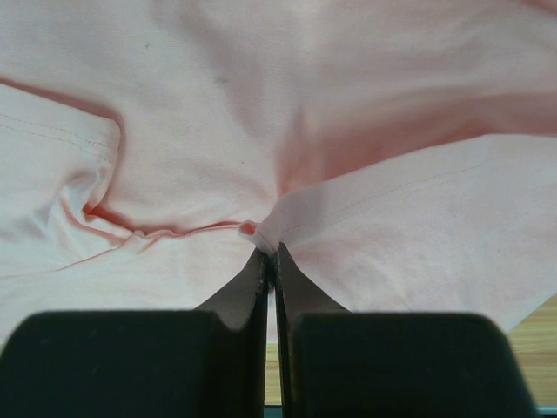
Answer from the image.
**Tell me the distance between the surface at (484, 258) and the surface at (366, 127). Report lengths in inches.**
4.4 inches

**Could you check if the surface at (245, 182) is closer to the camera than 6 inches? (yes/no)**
No

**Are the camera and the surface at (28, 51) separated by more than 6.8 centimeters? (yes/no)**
Yes

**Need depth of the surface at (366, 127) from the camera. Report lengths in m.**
0.175 meters

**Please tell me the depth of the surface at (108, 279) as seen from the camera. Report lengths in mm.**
240 millimeters

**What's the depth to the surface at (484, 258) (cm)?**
20.5 centimeters

